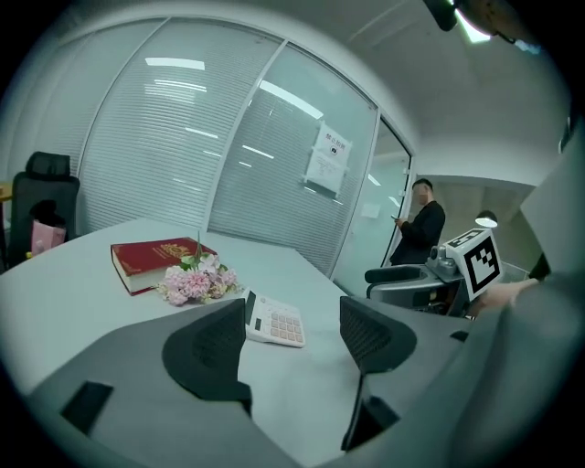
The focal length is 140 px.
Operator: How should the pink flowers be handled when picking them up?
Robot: Gently, without crushing the petals
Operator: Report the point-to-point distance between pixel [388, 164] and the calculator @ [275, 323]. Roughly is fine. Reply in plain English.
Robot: Roughly 2458 millimeters.
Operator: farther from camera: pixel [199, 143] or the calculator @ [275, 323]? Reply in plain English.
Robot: Pixel [199, 143] lies farther out.
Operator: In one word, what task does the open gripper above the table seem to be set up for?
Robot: Grasping
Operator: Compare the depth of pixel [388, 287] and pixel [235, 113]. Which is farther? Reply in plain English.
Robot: The more distant is pixel [235, 113].
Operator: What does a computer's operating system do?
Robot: It manages the computer's hardware and lets other programs run.
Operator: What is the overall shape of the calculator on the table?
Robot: Flat and rectangular
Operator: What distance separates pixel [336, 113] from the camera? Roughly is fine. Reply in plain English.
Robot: About 933 millimeters.
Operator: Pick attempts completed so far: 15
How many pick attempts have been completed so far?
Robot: 15 pick attempts
